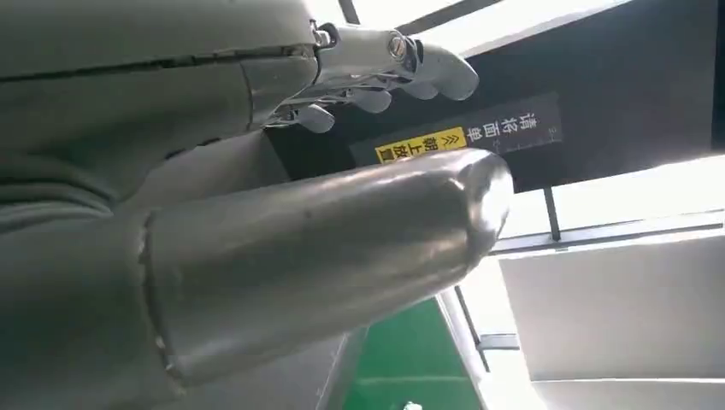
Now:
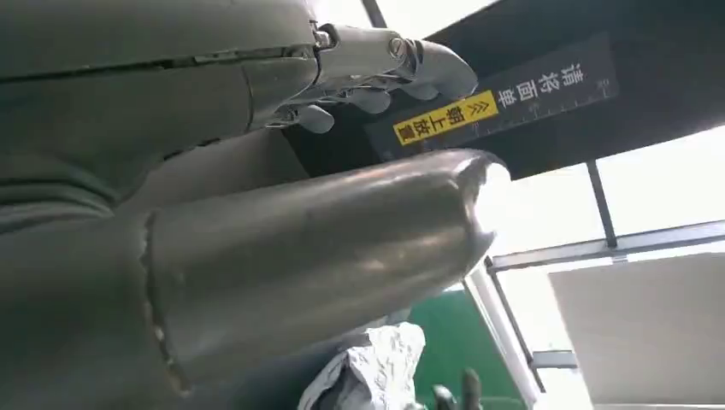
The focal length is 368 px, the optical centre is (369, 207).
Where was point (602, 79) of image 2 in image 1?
[551, 127]
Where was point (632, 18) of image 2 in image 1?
[575, 83]
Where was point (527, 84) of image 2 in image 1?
[492, 124]
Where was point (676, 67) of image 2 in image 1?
[605, 124]
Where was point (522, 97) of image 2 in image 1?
[487, 135]
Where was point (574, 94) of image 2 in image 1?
[528, 137]
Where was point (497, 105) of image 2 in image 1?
[466, 139]
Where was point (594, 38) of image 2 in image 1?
[546, 95]
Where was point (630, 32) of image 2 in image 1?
[573, 93]
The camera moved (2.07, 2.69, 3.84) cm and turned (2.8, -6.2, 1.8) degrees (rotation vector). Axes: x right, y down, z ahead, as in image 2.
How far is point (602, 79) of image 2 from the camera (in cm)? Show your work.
Same point in image 1: (551, 127)
Lens distortion: small
With the camera's turn undone = (551, 127) rotated by (-2.8, 6.2, -1.8) degrees = (599, 135)
Disparity in y = 135 - 79 = 56 px
Pixels from centre = 135 - 207 = -72 px
Depth = (focal length * move down - pixels from centre * move ahead) / disparity = (368 * 2.69 - (-72) * 3.84) / 56 = (989.92 - (-276.48)) / 56 = 1266.4 / 56 = 22.6 cm
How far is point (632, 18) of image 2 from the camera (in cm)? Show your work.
Same point in image 1: (575, 83)
Lens distortion: small
With the camera's turn undone = (575, 83) rotated by (-2.8, 6.2, -1.8) degrees = (623, 88)
Disparity in y = 88 - 18 = 70 px
Pixels from centre = 88 - 207 = -119 px
Depth = (focal length * move down - pixels from centre * move ahead) / disparity = (368 * 2.69 - (-119) * 3.84) / 70 = (989.92 - (-456.96)) / 70 = 1446.88 / 70 = 20.7 cm
